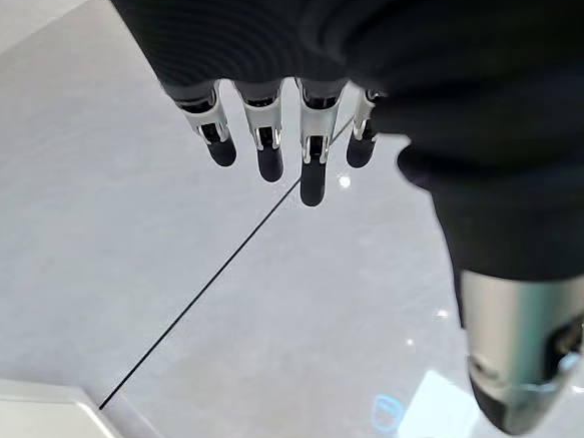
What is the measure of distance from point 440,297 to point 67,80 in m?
0.996

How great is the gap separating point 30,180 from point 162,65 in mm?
763

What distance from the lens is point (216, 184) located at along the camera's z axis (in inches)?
24.93

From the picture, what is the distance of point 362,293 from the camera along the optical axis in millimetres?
494

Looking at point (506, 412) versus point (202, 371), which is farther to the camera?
point (202, 371)

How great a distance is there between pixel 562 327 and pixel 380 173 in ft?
1.787

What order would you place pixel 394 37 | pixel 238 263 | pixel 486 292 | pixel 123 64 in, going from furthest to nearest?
1. pixel 123 64
2. pixel 238 263
3. pixel 486 292
4. pixel 394 37

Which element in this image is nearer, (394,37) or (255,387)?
(394,37)

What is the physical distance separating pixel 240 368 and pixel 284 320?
0.315 feet

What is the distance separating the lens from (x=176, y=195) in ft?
2.049

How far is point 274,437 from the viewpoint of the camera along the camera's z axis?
1.314 ft

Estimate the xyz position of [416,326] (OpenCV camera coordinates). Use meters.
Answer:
(0.185, 0.160, 0.457)

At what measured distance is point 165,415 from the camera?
414 mm

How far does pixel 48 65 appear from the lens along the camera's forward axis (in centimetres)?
87.5

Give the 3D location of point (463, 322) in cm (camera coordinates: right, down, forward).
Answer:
(4.7, 2.9, 8.5)

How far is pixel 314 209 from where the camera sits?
57.4cm

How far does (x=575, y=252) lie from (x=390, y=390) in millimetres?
438

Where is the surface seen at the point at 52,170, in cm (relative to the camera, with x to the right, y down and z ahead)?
(-49.7, -9.8, 66.8)

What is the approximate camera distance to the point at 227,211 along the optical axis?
0.599m

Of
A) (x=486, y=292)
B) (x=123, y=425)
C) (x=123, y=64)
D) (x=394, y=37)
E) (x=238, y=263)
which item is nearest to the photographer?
(x=394, y=37)

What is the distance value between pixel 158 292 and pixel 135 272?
0.195 ft

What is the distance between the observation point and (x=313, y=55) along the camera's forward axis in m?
0.069
